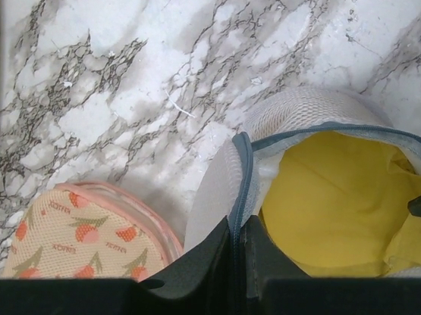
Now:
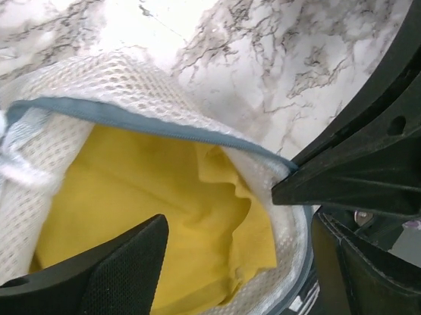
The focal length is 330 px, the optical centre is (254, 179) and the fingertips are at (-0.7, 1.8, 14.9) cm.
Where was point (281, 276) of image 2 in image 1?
out of view
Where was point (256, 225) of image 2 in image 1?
[417, 226]
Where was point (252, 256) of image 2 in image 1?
[407, 249]
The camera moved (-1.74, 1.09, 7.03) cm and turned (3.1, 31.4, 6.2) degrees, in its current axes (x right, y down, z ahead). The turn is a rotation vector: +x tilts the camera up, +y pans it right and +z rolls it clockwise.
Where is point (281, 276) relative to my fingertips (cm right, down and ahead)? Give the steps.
In image 1: out of view, so can't triangulate
Depth ≈ 19.7 cm
Right of the camera = (x - centre x) · depth / focal length = (281 - 254) · 19.7 / 330 = 1.6 cm
Down from the camera = (y - centre y) · depth / focal length = (276 - 179) · 19.7 / 330 = 5.8 cm
Offset = (right, down, depth) - fingertips = (1.6, 5.8, 19.7) - (-0.7, 1.8, 14.9) = (2.3, 4.0, 4.8) cm
Between the fingers? no
